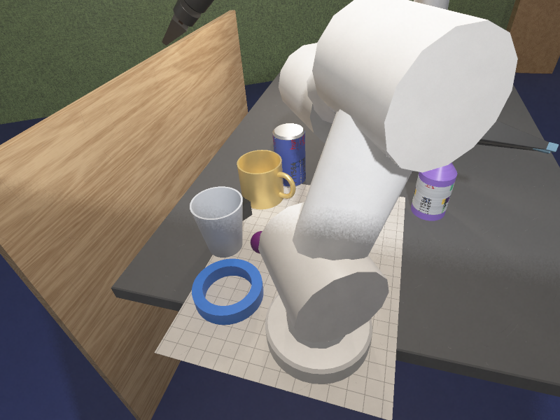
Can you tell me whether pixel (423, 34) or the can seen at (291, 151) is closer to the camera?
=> Pixel (423, 34).
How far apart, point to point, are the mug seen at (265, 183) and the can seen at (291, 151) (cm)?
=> 8.9 cm.
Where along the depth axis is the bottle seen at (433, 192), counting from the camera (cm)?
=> 62.4 cm.
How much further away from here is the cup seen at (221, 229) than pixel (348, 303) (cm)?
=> 20.3 cm.
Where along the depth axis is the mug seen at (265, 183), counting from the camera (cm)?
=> 67.9 cm.
